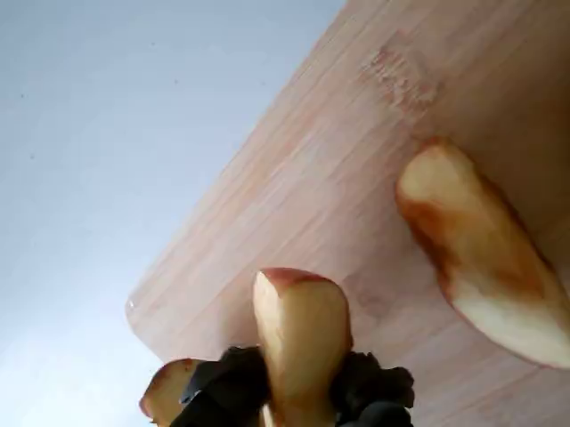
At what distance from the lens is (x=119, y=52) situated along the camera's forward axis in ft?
0.490

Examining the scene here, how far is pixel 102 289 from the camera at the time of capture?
0.652ft

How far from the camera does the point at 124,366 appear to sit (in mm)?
215

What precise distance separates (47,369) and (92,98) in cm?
21.0

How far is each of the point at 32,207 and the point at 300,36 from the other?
0.186m

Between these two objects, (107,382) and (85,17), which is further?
(107,382)

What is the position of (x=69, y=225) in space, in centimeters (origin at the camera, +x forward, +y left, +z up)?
(19.0, 11.7, 0.5)

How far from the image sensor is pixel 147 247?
6.98 inches

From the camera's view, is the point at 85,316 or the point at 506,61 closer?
the point at 506,61

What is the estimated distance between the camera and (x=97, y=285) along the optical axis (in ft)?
0.651

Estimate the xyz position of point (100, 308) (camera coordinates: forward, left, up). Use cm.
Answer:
(20.5, 10.5, -4.9)

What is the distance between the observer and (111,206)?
0.177 m

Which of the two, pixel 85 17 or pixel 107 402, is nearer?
pixel 85 17

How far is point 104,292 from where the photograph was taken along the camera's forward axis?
199 millimetres

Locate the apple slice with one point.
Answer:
[300,342]

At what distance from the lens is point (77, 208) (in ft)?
0.605

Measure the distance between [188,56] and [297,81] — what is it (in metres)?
0.051

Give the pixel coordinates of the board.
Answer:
[357,160]

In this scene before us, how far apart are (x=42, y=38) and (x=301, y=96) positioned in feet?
0.467
